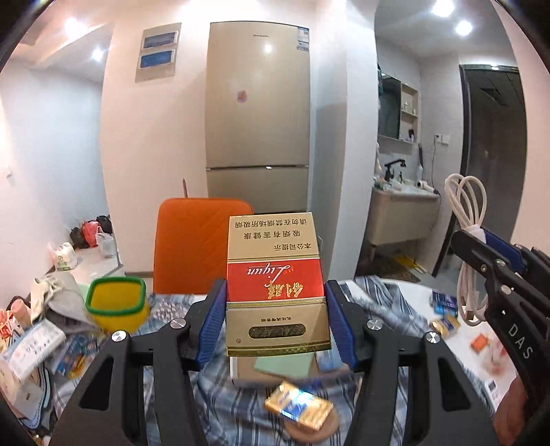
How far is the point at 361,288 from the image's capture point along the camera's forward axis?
0.53 metres

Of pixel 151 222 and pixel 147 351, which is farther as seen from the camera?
pixel 151 222

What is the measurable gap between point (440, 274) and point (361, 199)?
4.700 ft

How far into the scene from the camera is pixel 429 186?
4.986 feet

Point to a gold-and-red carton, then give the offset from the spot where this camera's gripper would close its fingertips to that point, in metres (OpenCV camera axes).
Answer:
(275, 278), offset (0.001, -0.007, -0.015)

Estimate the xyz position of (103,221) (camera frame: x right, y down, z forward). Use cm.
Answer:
(-229.9, -10.7, 216.1)

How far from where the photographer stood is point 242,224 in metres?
0.14

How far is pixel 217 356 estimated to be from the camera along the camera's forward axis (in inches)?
12.88

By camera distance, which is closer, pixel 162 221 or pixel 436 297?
pixel 436 297

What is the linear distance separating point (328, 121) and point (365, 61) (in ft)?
1.68

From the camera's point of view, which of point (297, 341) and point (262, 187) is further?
point (262, 187)

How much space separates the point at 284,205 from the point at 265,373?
88.5 centimetres

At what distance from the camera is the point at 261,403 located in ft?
0.81

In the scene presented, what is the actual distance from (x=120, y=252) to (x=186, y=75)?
1.53m

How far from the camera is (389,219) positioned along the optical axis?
1.36 m

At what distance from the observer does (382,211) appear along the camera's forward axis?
52.64 inches

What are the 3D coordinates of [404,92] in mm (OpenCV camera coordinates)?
(1231, -1291, 1394)

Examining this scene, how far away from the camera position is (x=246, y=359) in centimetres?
32.6
